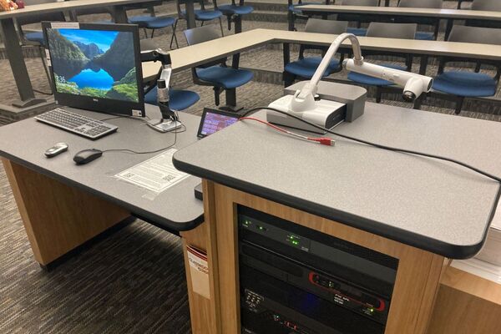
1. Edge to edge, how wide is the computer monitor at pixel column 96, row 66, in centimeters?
about 50.9 centimeters
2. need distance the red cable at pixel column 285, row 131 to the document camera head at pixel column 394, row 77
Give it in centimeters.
about 37.6 centimeters
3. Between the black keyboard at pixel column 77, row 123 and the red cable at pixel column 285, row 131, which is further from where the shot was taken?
the black keyboard
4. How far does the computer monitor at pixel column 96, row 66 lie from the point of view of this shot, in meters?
about 2.268 meters
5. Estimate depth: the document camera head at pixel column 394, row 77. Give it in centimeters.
about 173.1 centimeters
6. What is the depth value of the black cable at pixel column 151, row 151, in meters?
about 2.095 meters
